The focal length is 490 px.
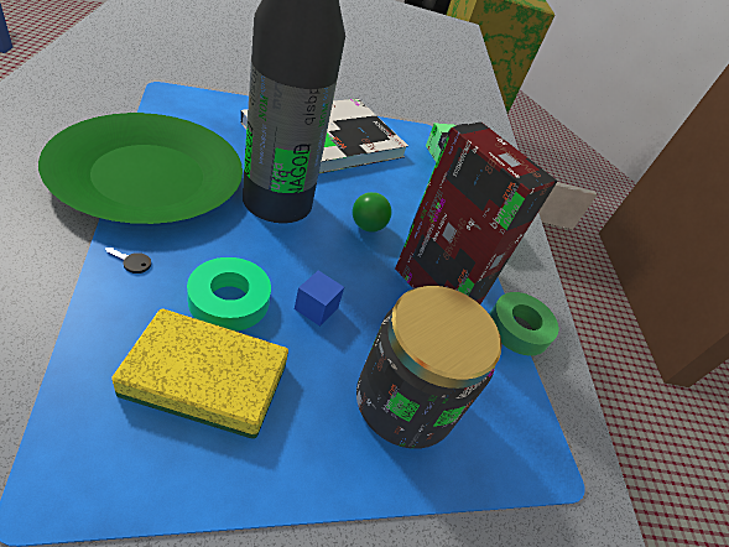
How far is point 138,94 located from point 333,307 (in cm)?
40.6

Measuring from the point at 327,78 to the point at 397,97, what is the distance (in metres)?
0.402

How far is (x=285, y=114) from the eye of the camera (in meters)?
0.424

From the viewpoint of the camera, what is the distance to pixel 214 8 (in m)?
0.858

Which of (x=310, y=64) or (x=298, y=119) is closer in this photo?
(x=310, y=64)

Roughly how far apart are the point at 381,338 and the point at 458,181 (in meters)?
0.153

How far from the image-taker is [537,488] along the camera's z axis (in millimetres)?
372

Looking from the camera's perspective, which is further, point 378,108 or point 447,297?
point 378,108

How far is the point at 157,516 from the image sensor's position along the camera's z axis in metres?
0.302

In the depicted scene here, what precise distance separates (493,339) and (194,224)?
0.312 m

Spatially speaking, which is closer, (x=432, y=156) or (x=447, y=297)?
(x=447, y=297)

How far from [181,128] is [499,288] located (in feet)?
1.317

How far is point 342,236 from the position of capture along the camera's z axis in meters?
0.520

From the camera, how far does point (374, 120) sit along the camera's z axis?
67.3 cm

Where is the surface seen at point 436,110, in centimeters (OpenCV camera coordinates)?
(11.7, -26.4, 78.7)

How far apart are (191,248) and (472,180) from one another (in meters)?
0.264

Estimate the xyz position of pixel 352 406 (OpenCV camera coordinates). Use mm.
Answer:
(-10, 106, 385)

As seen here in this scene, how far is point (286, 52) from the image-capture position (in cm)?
38.7

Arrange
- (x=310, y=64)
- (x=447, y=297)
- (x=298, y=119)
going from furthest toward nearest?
(x=298, y=119)
(x=310, y=64)
(x=447, y=297)

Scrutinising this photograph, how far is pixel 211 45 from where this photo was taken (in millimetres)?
759

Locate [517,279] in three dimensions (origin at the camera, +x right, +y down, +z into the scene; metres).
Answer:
(0.173, 0.006, 0.544)

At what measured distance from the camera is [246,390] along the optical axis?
1.138 feet

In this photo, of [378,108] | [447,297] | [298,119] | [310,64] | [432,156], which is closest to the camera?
[447,297]
